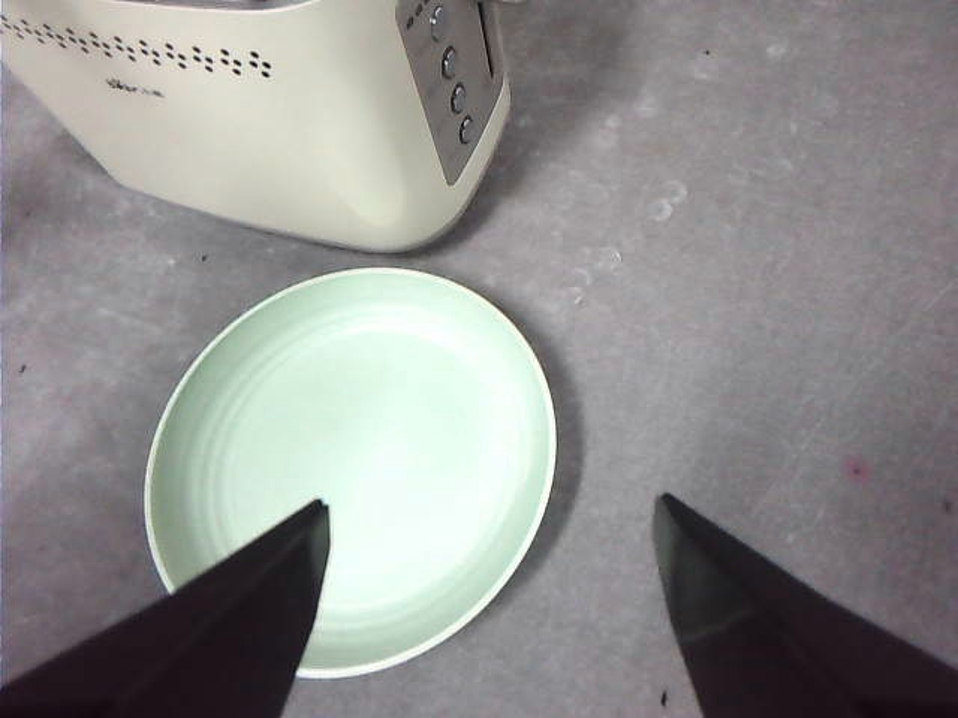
**how much left or right till im lined up with the toaster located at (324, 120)**
left by 0.072 metres

**In the direction the gripper is pointing, how far off is the toaster?**
0.201 metres

**how far left or right do the fingers have to go to be in line with the plate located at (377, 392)**
left by 0.061 metres

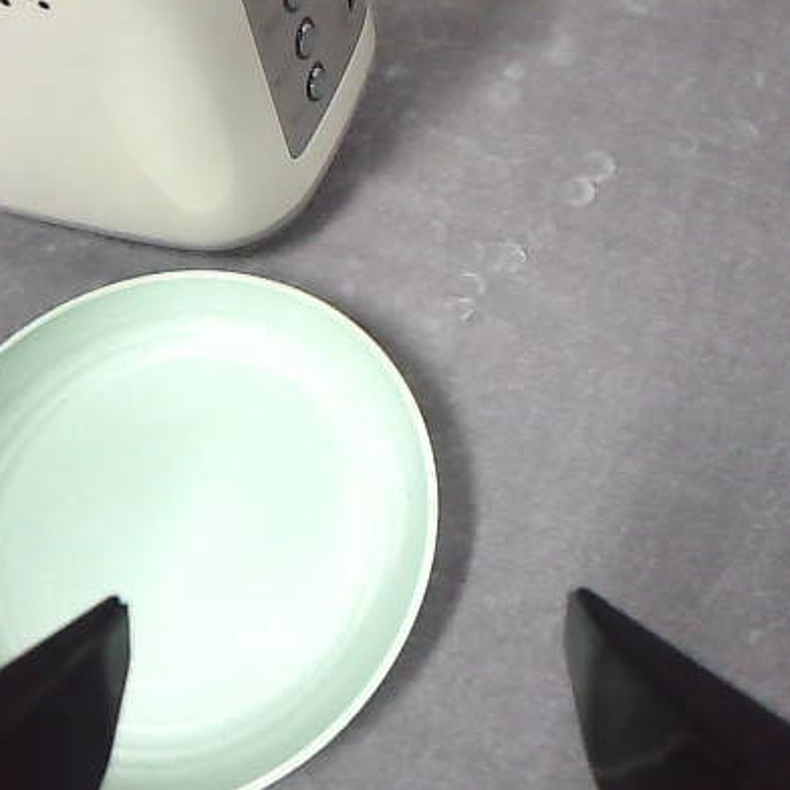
**how much left or right till im lined up with the plate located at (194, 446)**
left by 0.060 metres

**In the direction the gripper is pointing, how far off is the toaster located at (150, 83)?**
0.205 metres

**how far left or right do the fingers have to go to be in line with the toaster**
left by 0.063 metres

